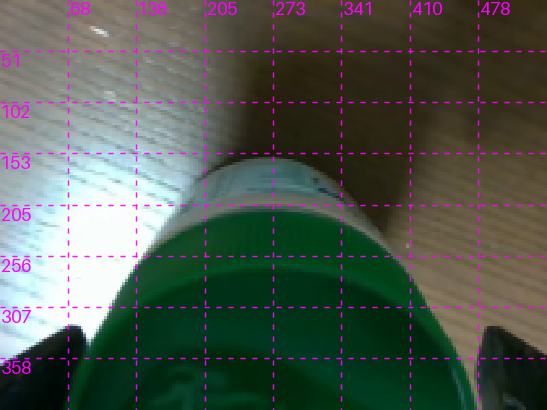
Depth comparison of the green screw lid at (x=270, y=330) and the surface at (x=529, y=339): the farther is the surface at (x=529, y=339).
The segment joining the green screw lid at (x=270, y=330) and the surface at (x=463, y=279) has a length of 110mm.
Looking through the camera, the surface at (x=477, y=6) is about 133mm away.
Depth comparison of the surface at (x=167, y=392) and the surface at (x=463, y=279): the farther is the surface at (x=463, y=279).
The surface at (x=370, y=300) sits 69mm from the camera.
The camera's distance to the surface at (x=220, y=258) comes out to 70mm.
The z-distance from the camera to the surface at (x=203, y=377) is 70mm.
